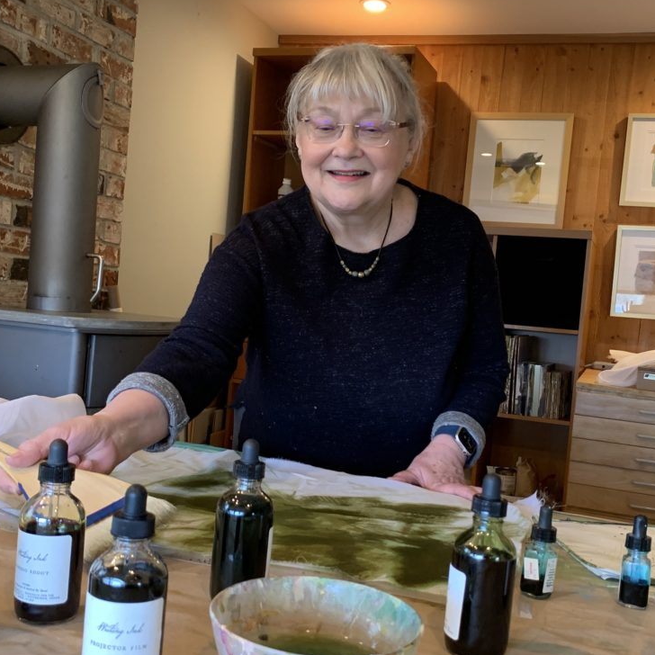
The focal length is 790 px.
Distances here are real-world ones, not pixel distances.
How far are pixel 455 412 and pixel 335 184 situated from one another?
0.46 m

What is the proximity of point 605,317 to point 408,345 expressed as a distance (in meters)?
2.70

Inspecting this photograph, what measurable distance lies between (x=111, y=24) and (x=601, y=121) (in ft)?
7.74

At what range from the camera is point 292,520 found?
1.06 m

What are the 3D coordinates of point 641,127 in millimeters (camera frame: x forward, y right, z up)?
(3773, 1501, 955)

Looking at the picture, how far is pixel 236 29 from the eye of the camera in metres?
3.81

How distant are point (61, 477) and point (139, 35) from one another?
2.69m

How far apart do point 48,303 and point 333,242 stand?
113 cm

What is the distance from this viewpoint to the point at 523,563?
91 centimetres

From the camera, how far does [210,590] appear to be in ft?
2.64

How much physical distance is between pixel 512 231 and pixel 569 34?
3.57 feet

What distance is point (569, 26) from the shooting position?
3759 mm

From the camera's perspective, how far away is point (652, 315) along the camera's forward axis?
3754 mm

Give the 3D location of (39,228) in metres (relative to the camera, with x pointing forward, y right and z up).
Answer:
(2.28, -0.83, 0.28)

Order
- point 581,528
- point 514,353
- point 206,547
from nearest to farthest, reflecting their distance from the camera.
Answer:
point 206,547, point 581,528, point 514,353

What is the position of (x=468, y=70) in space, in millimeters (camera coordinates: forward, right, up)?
(4052, 722, 1317)

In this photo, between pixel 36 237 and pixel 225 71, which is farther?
pixel 225 71

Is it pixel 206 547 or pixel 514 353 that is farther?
pixel 514 353

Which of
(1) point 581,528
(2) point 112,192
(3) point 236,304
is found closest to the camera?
(1) point 581,528

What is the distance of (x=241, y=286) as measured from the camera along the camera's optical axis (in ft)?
4.59

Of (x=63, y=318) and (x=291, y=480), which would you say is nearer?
(x=291, y=480)

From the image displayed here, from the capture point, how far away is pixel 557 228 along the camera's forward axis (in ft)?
12.8

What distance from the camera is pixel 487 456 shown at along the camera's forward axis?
12.9 feet
